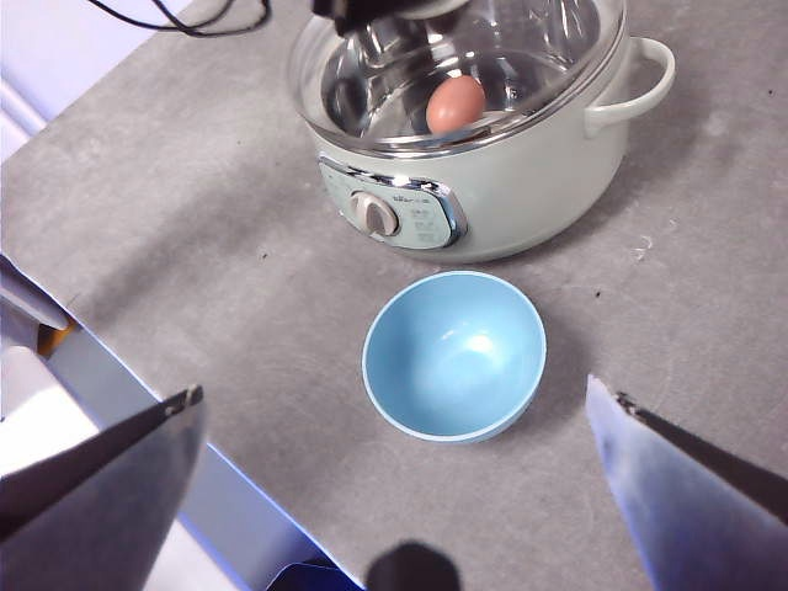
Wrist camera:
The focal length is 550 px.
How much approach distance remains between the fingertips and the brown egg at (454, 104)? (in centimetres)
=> That'd be 34.7 centimetres.
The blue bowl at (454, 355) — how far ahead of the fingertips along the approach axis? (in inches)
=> Around 9.6 inches to go.
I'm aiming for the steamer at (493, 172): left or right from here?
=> I'd say right.
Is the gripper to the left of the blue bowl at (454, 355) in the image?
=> yes
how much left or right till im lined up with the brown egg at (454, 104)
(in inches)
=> Should be 1.6 inches to the right.
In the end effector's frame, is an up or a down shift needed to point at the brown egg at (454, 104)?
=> In the tool frame, pointing straight at the brown egg at (454, 104) requires the gripper to move up.
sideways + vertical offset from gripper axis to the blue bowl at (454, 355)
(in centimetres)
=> Move the gripper 3.8 centimetres to the right and 11.5 centimetres down.
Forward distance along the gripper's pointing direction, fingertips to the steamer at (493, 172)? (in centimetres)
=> About 24.1 centimetres.
